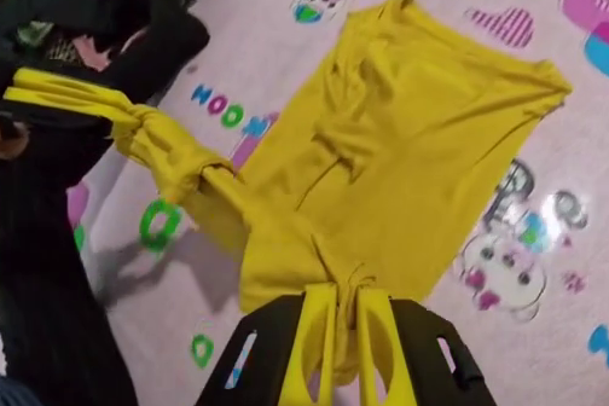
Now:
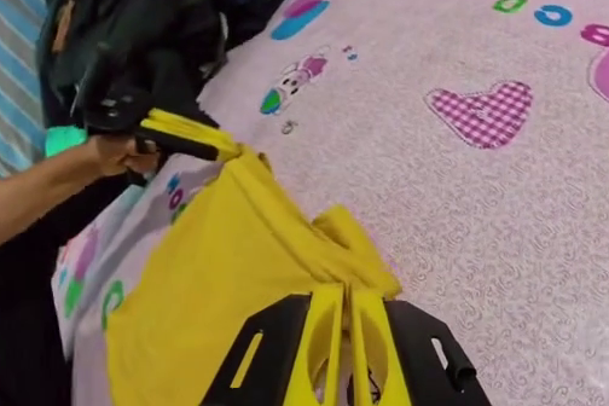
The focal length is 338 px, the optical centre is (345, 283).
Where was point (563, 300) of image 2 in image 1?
[582, 119]
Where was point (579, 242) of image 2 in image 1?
[580, 93]
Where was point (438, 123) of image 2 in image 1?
[480, 31]
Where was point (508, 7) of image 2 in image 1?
out of view
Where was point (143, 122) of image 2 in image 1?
moved
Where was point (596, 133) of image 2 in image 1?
[572, 41]
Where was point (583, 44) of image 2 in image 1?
out of view
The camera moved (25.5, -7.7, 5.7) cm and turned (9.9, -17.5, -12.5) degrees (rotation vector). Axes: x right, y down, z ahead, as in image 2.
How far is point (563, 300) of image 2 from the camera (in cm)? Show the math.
Match in image 1: (582, 119)
Lens distortion: too large to triangulate
Depth by eye ≈ 16.7 cm
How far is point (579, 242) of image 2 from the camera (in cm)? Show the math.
Match in image 1: (580, 93)
Lens distortion: too large to triangulate
Depth by eye ≈ 17.2 cm
